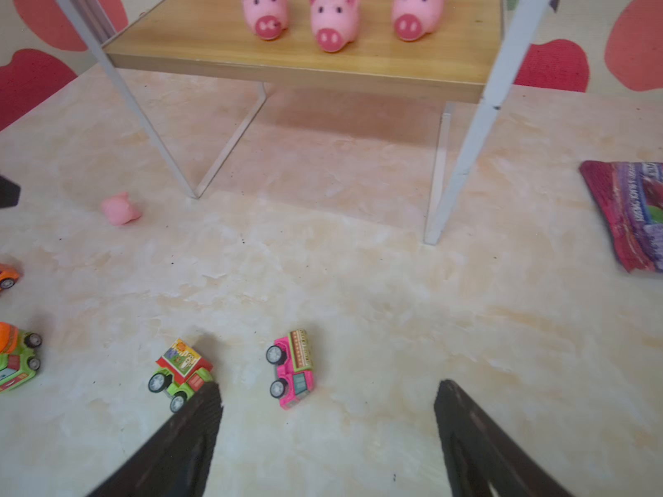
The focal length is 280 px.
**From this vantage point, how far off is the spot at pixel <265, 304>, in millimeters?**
I'd estimate 271 mm.

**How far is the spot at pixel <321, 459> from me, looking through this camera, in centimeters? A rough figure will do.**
That's 21 cm.

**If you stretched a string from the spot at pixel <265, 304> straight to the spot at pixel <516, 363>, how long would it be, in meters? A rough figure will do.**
0.22 m or so.

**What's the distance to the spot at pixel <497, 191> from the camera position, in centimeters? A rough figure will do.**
It's 31 cm away.

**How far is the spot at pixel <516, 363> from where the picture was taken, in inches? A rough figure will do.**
9 in from the camera.

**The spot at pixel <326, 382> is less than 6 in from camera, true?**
no

